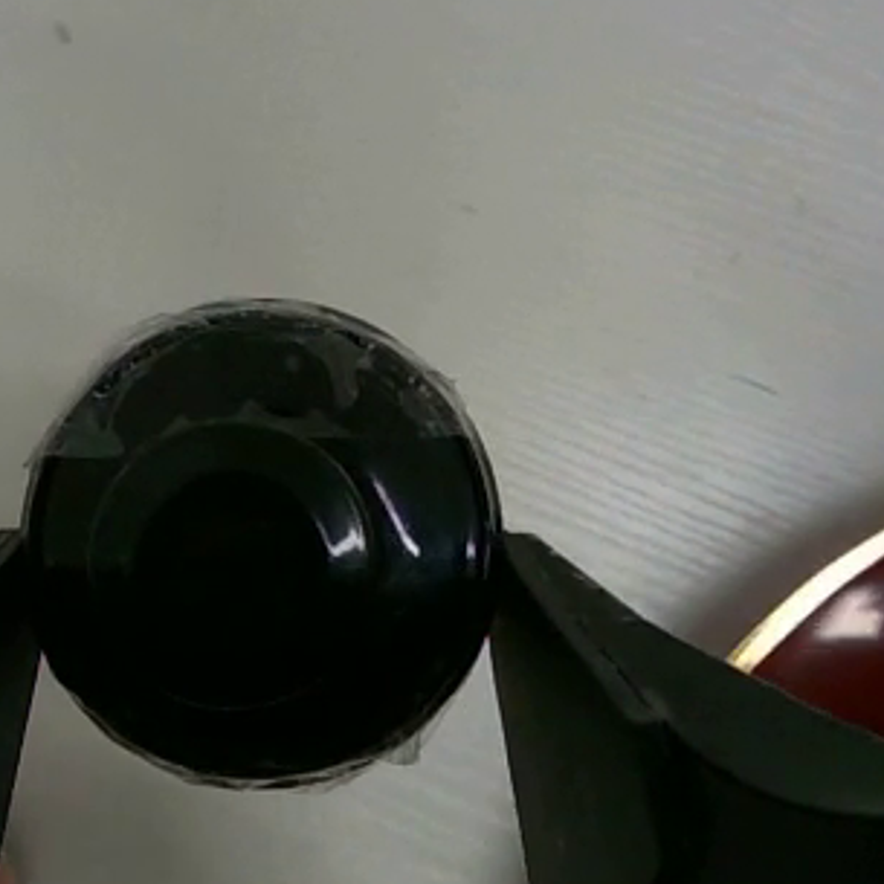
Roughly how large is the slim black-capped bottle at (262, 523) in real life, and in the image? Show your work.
Real size ~ 5.5 cm
Endpoints: (262, 302), (262, 786)
Apparent size = 786 - 302 = 484 px
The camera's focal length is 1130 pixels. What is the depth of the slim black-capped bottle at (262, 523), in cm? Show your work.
Depth = focal length * real size / apparent size = 1130 * 5.5 / 484 = 12.8 cm
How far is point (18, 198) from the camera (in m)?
0.257
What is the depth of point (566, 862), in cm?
10.7
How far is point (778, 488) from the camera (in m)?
0.250
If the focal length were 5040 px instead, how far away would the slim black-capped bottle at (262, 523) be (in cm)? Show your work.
Depth = focal length * real size / apparent size = 5040 * 5.5 / 484 = 57.3 cm
